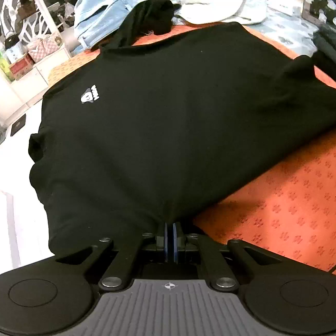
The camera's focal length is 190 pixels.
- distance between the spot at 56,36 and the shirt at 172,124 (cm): 239
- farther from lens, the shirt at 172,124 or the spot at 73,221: shirt at 172,124
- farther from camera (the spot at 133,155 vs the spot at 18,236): spot at 18,236
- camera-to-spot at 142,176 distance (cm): 24
